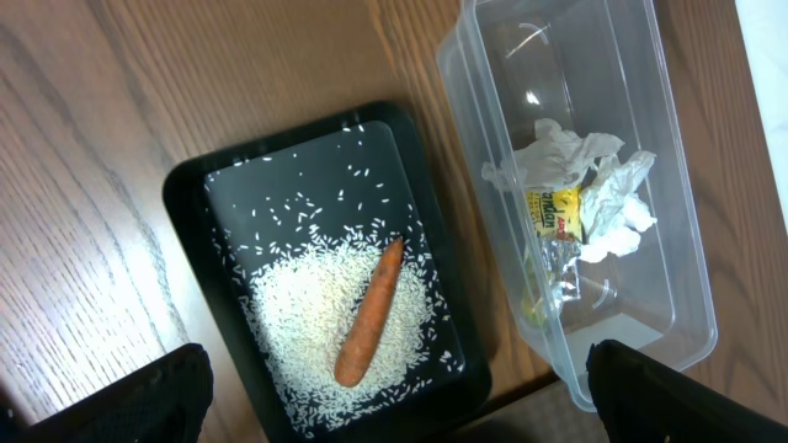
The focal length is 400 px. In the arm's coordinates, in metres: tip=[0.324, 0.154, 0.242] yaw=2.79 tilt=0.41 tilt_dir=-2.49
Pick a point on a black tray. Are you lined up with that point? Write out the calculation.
Black tray: pixel (212, 202)
Spot straight below the gripper: (327, 228)
Error right in the image ≈ -0.091 m
Error up in the image ≈ 0.023 m
Image right, in the arm's axes = (cos(yaw), sin(yaw)) = (cos(2.79), sin(2.79)) = (-0.939, 0.344)
Image up, in the arm's axes = (-sin(yaw), cos(yaw)) = (-0.344, -0.939)
Move = error right · image right + error up · image up = -0.091 · (-0.939, 0.344) + 0.023 · (-0.344, -0.939) = (0.078, -0.053) m
Goal = tip + move = (0.324, 0.154) + (0.078, -0.053) = (0.402, 0.101) m
Distance to move = √(0.078² + (-0.053)²) = 0.094 m
Lined up (within 0.02 m)? 0.094 ≥ 0.02, so no
